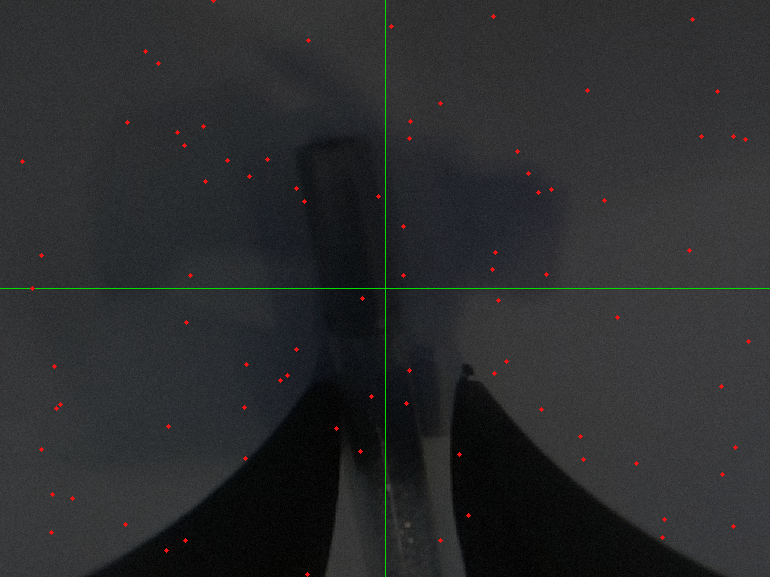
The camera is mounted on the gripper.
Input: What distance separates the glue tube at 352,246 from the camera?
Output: 10 centimetres.
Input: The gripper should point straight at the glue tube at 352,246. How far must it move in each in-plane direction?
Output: 1 centimetre left, 4 centimetres up.
